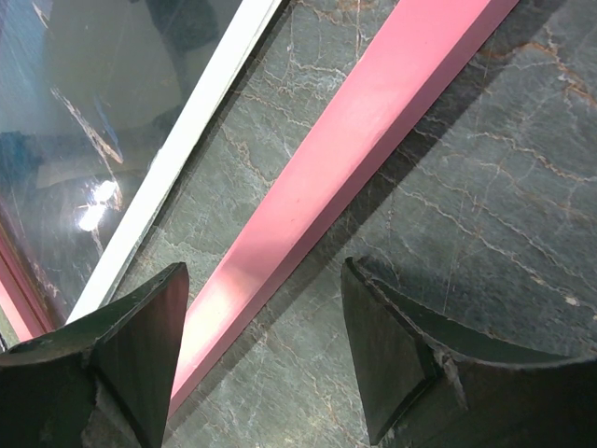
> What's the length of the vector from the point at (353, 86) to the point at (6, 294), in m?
about 0.300 meters
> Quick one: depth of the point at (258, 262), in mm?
about 159 millimeters
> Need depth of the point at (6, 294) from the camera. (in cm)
about 28.6 centimeters
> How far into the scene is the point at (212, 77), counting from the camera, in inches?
about 6.8 inches
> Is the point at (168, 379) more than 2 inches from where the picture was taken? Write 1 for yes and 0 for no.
1
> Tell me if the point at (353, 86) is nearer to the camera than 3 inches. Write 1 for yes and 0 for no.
0
